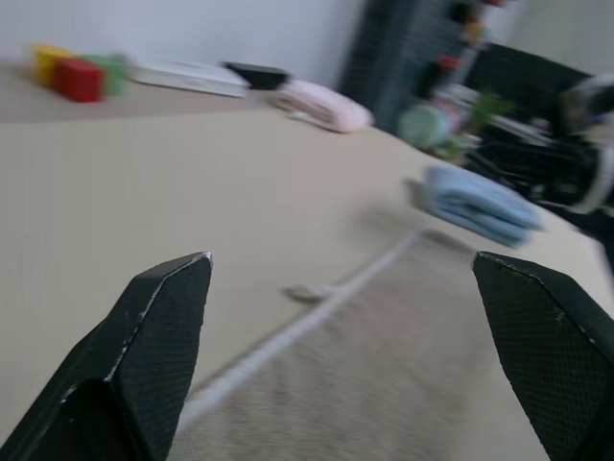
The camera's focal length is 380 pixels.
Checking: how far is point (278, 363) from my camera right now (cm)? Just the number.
20.6
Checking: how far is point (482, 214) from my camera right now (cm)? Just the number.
49.1
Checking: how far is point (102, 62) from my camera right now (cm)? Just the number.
46.9
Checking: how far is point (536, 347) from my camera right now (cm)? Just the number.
7.4
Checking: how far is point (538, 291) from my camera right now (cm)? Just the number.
7.4
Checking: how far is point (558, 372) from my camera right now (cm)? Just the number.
6.8
